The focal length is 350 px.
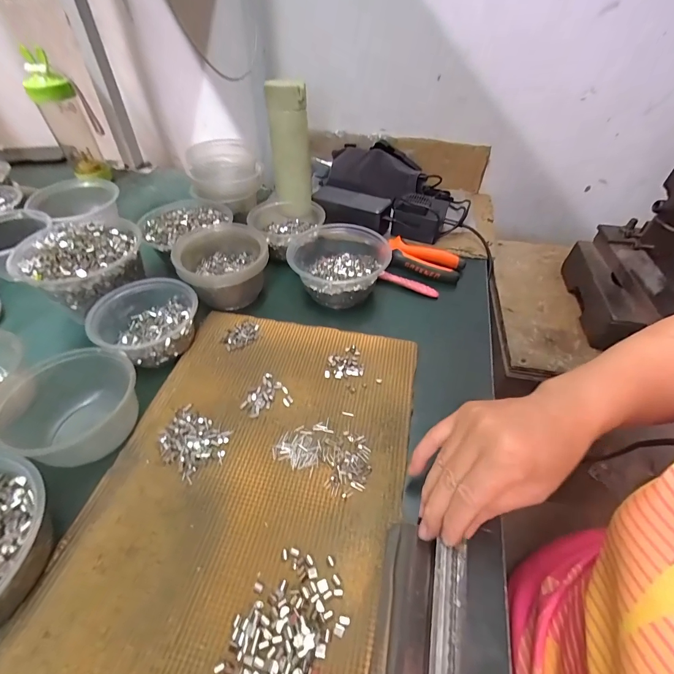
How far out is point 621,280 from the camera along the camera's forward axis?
465 mm

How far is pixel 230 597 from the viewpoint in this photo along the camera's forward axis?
0.849 ft

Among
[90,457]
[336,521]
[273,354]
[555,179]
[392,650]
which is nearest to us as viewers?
[392,650]

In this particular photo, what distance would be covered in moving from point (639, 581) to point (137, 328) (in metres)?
0.496

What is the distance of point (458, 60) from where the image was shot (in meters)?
0.553

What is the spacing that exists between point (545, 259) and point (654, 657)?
1.779 ft

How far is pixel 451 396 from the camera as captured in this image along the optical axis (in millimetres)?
530

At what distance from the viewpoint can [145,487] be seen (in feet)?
1.025

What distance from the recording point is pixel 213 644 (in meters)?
0.240

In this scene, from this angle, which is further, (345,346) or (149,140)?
(149,140)

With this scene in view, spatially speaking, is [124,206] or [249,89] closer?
[249,89]

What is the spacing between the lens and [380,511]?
0.977 ft

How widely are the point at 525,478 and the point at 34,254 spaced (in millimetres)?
553

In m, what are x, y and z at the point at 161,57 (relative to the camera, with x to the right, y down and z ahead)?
(-0.343, -0.546, 0.693)

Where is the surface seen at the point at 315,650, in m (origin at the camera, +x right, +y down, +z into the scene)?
(-0.014, 0.208, 0.235)

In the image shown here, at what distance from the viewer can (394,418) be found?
1.173 ft

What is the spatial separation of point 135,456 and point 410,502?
26.0 centimetres

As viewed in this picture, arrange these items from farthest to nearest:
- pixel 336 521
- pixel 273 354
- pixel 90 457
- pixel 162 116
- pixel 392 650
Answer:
1. pixel 162 116
2. pixel 273 354
3. pixel 90 457
4. pixel 336 521
5. pixel 392 650

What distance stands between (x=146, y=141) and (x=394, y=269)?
2.183 ft

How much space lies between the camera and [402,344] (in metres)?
0.423

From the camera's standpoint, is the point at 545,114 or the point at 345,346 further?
the point at 545,114

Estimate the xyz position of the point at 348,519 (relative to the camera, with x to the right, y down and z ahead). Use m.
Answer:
(0.010, 0.151, 0.294)

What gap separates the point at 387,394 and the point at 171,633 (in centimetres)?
25.7
